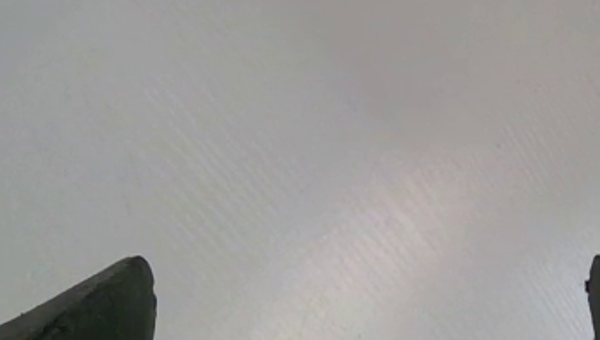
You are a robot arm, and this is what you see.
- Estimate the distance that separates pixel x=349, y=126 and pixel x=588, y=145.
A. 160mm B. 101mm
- A
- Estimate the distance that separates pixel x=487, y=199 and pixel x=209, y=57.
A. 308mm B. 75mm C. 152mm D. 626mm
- C
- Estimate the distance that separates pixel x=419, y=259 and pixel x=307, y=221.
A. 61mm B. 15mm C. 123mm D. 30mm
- A
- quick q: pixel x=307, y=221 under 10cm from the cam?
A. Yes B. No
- B
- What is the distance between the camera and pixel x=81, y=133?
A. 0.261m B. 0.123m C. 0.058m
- A
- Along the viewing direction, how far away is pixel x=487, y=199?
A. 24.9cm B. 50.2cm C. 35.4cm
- C
